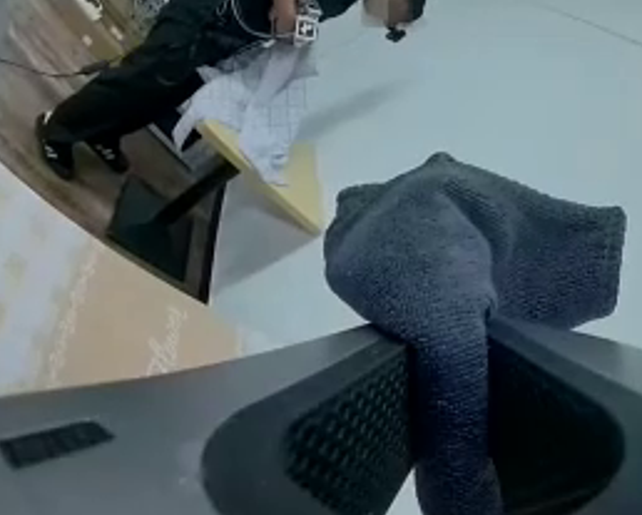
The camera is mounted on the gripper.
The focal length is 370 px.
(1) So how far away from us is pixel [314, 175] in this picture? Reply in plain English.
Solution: Pixel [314, 175] has a depth from the camera of 175.7 centimeters.
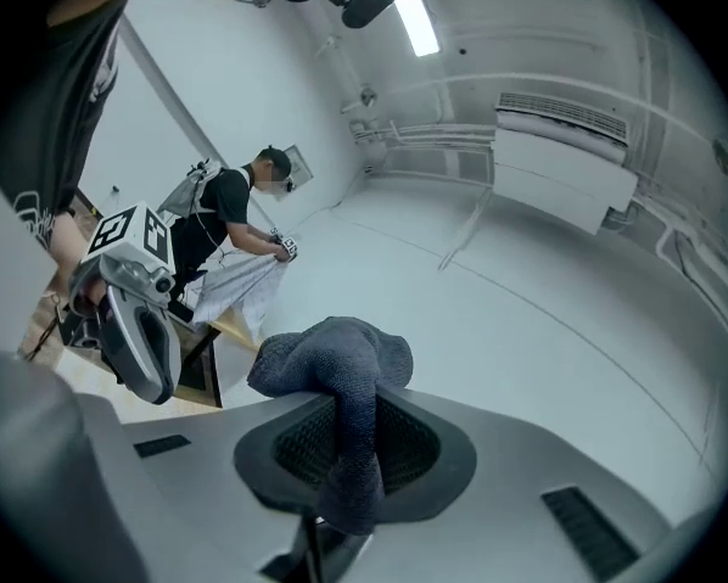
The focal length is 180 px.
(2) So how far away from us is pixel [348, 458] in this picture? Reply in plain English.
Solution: Pixel [348, 458] has a depth from the camera of 9.1 centimeters.
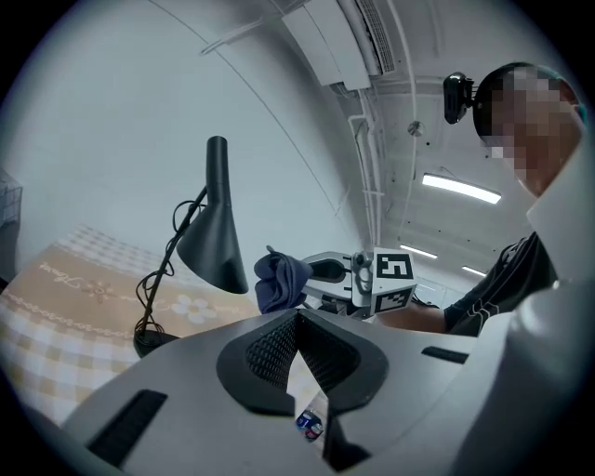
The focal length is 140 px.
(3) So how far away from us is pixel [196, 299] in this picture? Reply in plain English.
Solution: Pixel [196, 299] has a depth from the camera of 52.1 centimeters.
